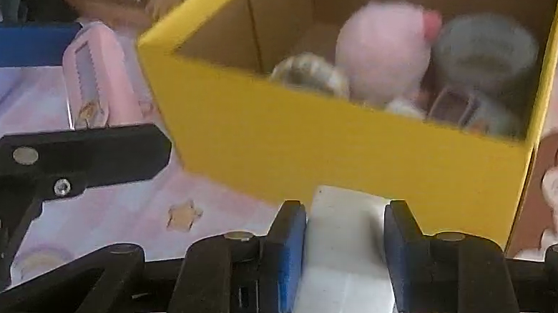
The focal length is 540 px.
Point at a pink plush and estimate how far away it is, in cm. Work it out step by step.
Position in the image: (384, 41)
Opposite edges: (337, 38), (428, 65)
Size in the image = sqrt((428 - 337)^2 + (65 - 38)^2) = 95 px
Real size: about 6.8 cm
Distance from the camera = focal length * real size / size in the image = 540 * 6.8 / 95 = 38.7 cm
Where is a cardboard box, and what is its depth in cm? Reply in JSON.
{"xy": [272, 141], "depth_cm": 30.3}
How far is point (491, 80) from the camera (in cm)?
37.4
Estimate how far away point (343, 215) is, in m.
0.13
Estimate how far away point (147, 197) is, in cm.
36.8
